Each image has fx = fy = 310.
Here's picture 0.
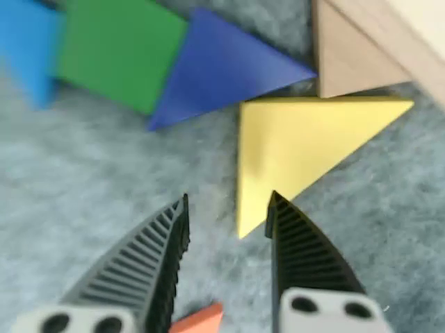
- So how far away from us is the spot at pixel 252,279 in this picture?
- 185 mm
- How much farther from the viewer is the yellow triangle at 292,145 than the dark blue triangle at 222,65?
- 22 mm
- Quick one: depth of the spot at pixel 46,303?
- 180 mm
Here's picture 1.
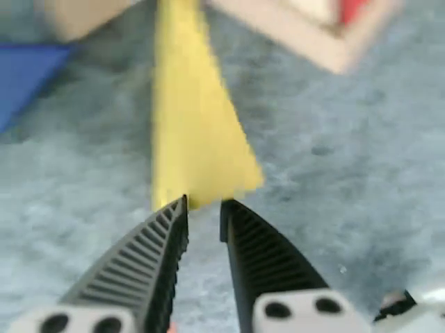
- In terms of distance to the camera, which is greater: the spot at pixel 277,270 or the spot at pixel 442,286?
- the spot at pixel 442,286
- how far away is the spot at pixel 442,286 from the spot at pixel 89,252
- 237 mm
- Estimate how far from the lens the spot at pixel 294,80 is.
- 128 mm
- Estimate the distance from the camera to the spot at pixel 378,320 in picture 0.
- 69 mm
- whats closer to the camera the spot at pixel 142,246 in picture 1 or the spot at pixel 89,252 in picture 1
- the spot at pixel 142,246 in picture 1
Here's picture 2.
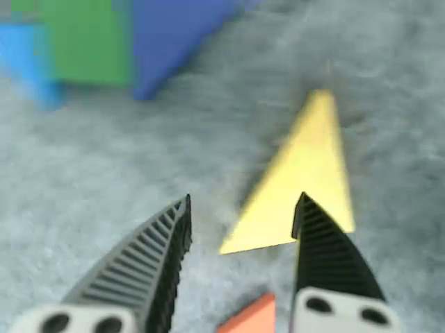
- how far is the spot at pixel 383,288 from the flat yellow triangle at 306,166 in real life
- 89 mm
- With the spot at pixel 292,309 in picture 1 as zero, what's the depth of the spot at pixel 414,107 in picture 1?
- 73 mm
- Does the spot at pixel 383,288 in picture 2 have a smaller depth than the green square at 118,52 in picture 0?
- no
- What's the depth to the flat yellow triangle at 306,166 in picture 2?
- 152 mm
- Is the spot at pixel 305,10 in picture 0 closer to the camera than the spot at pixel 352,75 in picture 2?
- yes
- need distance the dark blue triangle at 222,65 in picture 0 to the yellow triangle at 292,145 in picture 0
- 46 mm
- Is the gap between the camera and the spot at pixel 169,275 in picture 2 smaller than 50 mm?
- no
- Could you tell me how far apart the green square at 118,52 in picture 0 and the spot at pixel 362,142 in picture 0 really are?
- 104 mm
